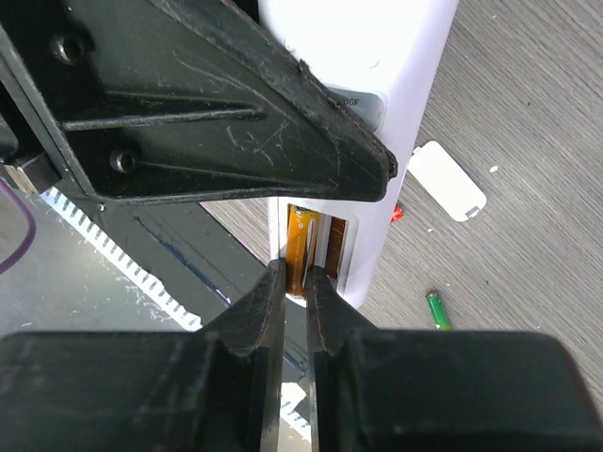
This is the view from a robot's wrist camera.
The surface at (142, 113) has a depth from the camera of 3.5 inches.
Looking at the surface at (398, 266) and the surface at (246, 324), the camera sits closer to the surface at (246, 324).
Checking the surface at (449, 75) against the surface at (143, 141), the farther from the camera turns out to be the surface at (449, 75).
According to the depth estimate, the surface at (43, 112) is 3.3 inches from the camera.
